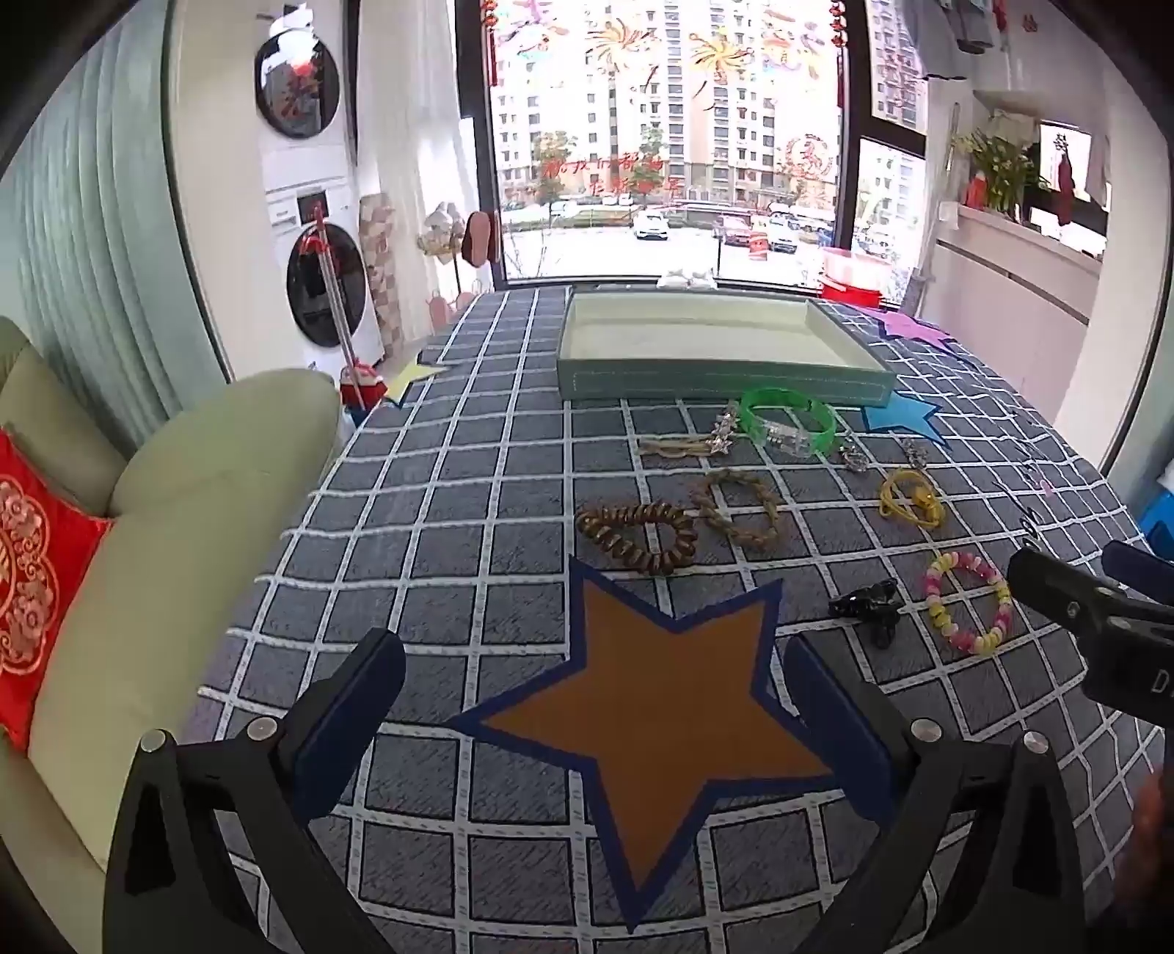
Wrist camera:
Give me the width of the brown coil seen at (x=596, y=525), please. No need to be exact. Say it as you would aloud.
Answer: forty-nine millimetres
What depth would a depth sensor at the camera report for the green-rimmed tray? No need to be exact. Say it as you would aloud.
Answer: four hundred twenty-five millimetres
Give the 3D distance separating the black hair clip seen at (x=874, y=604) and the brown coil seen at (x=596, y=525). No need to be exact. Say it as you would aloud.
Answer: one hundred thirty-eight millimetres
